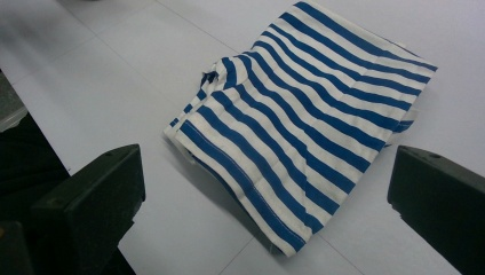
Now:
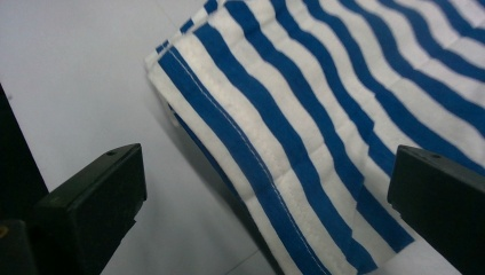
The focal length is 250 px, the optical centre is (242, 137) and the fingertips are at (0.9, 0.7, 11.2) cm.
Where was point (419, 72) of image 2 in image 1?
[326, 115]
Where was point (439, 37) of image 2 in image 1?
[333, 95]
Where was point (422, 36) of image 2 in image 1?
[324, 96]
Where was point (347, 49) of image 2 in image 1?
[283, 108]
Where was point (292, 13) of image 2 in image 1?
[249, 93]
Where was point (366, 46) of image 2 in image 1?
[294, 105]
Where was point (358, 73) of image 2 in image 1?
[292, 120]
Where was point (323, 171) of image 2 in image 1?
[282, 176]
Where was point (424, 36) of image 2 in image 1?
[325, 96]
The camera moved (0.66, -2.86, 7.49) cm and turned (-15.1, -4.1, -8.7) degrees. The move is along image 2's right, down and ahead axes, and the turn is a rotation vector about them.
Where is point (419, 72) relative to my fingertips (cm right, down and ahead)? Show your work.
Same point in image 1: (326, 115)
Lens distortion: small
Without the rotation = (326, 115) rotated by (15.1, 4.1, 8.7) degrees = (360, 60)
Shift in x = 360 - 419 = -59 px
Pixels from centre = 360 - 242 = 118 px
Depth = (focal length · move right - pixels from centre · move ahead) / shift = (250 · 0.66 - 118 · 7.49) / (-59) = (165 - 883.82) / (-59) = -718.82 / (-59) = 12.2 cm
Right of the camera ≈ 8.8 cm
Down from the camera ≈ -3.2 cm
Offset = (right, down, depth) - fingertips = (8.8, -3.2, 12.2) - (0.9, 0.7, 11.2) = (7.9, -3.9, 1.0) cm
Is that point where the fingertips would close? no
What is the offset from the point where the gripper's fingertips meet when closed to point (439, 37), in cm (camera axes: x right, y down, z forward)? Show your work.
Same point in image 1: (333, 95)
Lens distortion: small
Without the rotation = (333, 95) rotated by (15.1, 4.1, 8.7) degrees = (373, 38)
Shift in x = 373 - 439 = -66 px
Pixels from centre = 373 - 242 = 131 px
Depth = (focal length · move right - pixels from centre · move ahead) / shift = (250 · 0.66 - 131 · 7.49) / (-66) = (165 - 981.19) / (-66) = -816.19 / (-66) = 12.4 cm
Right of the camera = (x - centre x) · depth / focal length = (439 - 242) · 12.4 / 250 = 9.8 cm
Down from the camera = (y - centre y) · depth / focal length = (37 - 137) · 12.4 / 250 = -5.0 cm
Offset = (right, down, depth) - fingertips = (9.8, -5.0, 12.4) - (0.9, 0.7, 11.2) = (8.9, -5.7, 1.2) cm
Is that point where the fingertips would close? no
